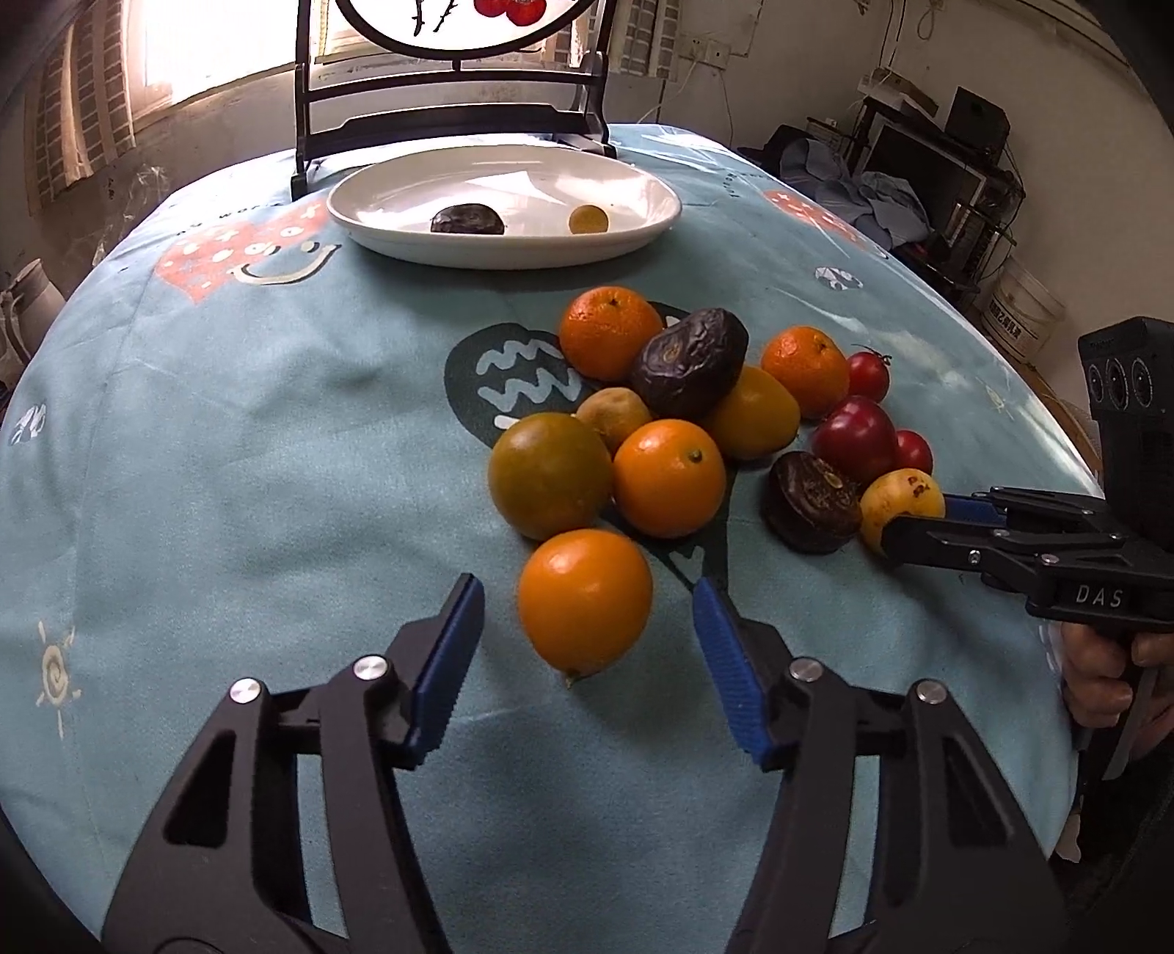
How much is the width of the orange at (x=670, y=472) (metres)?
~0.03 metres
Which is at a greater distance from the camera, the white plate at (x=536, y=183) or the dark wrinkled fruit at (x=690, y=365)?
the white plate
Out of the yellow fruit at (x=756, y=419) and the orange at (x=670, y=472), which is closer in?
the orange
